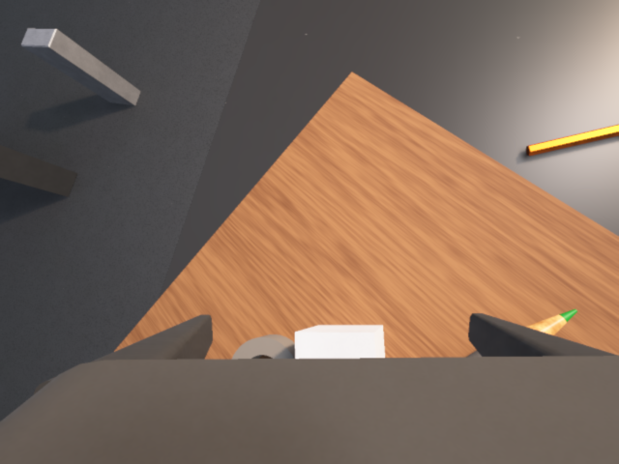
Input: distance from camera to pixel (59,73)? Reply in plain English.
Output: The depth is 191 centimetres.
Input: Let me know the depth of pixel (142,261). Reply in plain English.
Output: It's 144 centimetres away.
Input: I'd like the distance from the camera to pixel (545,275). Reply in plain English.
Output: I'd say 20 centimetres.
Input: depth from camera for pixel (118,238)
Reply in plain English.
Output: Around 151 centimetres.
Input: Quick sanity check: pixel (398,233) more than 45 centimetres out from the camera?
Output: Nope
